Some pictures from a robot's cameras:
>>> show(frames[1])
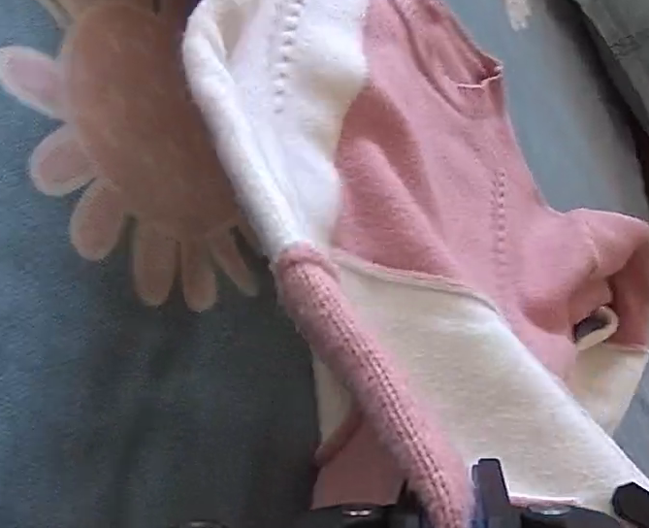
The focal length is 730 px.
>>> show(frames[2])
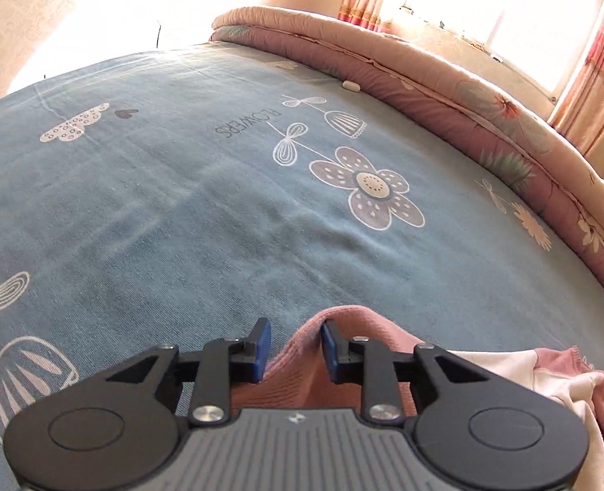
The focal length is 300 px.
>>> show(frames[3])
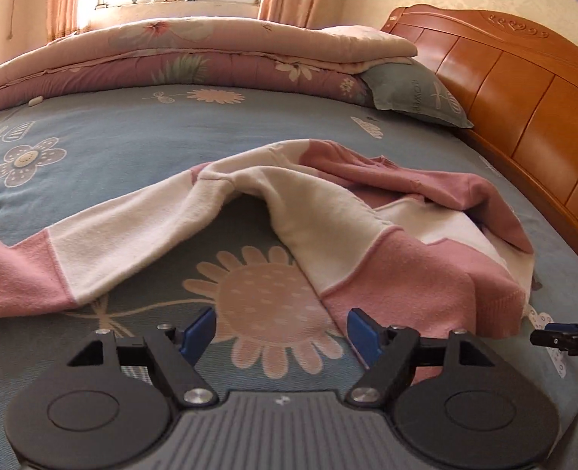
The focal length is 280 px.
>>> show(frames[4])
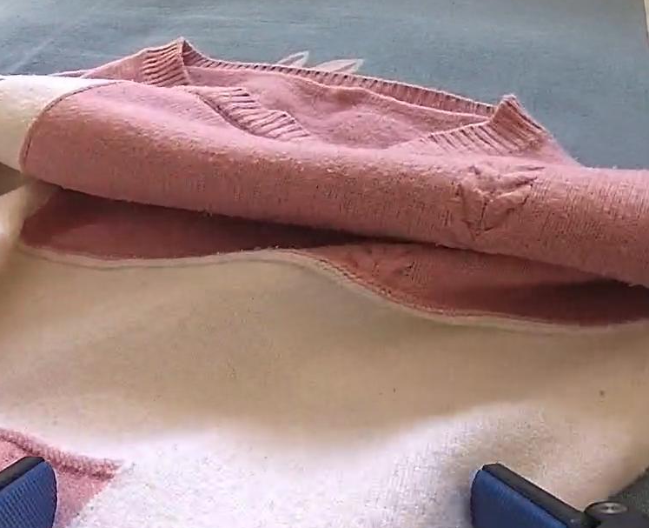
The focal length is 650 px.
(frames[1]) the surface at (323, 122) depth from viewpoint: 32.5 centimeters
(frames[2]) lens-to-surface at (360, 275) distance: 28.7 centimeters
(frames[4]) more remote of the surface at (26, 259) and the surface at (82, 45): the surface at (82, 45)
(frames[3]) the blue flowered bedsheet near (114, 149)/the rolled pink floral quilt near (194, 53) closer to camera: the blue flowered bedsheet
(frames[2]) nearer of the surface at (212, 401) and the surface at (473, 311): the surface at (212, 401)
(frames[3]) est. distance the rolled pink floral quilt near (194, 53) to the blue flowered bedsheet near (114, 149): 49.7 centimeters
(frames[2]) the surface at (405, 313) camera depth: 27.2 centimeters
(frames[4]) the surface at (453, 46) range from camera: 36.1 centimeters
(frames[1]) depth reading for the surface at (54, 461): 18.5 centimeters
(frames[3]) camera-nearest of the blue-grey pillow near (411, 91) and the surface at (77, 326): the surface at (77, 326)
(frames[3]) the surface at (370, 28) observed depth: 89.6 centimeters
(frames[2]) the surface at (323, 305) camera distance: 25.2 centimeters
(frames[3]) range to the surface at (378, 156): 52.0 centimeters
